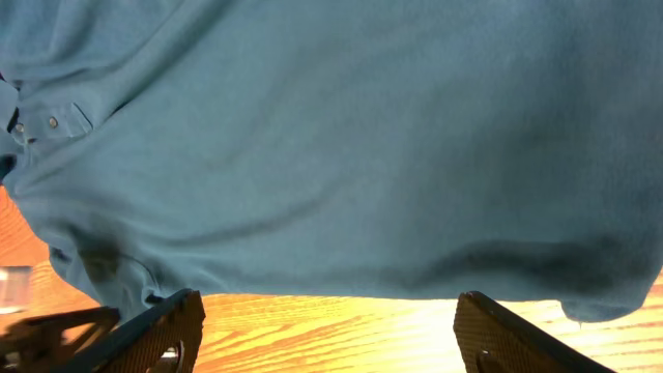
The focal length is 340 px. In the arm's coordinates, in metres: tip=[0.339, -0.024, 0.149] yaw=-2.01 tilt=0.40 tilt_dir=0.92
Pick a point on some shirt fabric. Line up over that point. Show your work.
Shirt fabric: at (392, 149)
Going straight down, the gripper lands at: (417, 164)
Error right in the image ≈ -0.019 m
Error up in the image ≈ 0.009 m
Image right, in the arm's axes = (cos(yaw), sin(yaw)) = (cos(-2.01), sin(-2.01)) = (-0.425, -0.905)
Image up, in the arm's axes = (-sin(yaw), cos(yaw)) = (0.905, -0.425)
Move = error right × image right + error up × image up = -0.019 × (-0.425, -0.905) + 0.009 × (0.905, -0.425) = (0.016, 0.013) m
New position = tip + move = (0.339, -0.024) + (0.016, 0.013) = (0.355, -0.011) m
Distance to move = √(0.016² + 0.013²) = 0.021 m
Lined up before the move (within 0.02 m)? 0.021 ≥ 0.02, so no
